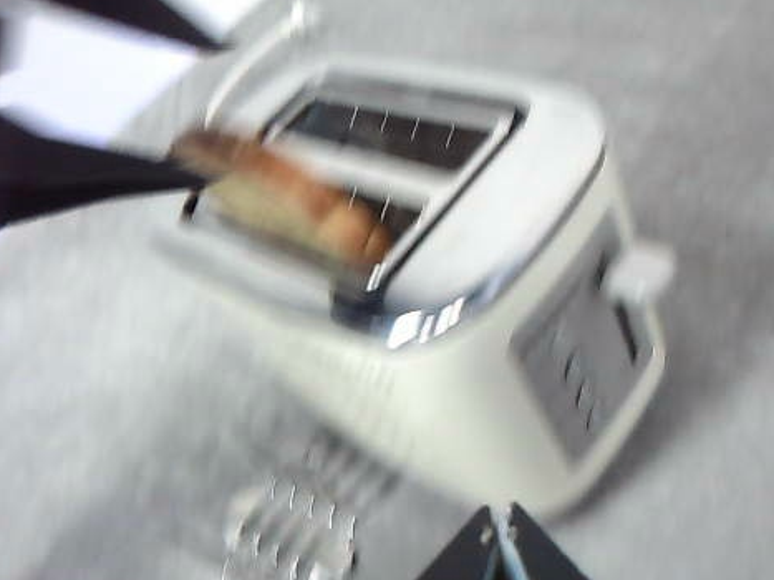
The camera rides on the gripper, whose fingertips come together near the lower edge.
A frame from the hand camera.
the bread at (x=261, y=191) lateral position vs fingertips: 10.9 centimetres to the left.
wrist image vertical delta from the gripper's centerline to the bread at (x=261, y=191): 2.9 centimetres up.
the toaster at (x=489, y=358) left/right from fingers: 0.5 centimetres to the left.
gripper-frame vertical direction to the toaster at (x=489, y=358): Down.
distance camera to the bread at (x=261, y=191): 34.0 centimetres.
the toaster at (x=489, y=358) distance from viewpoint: 30.6 centimetres.
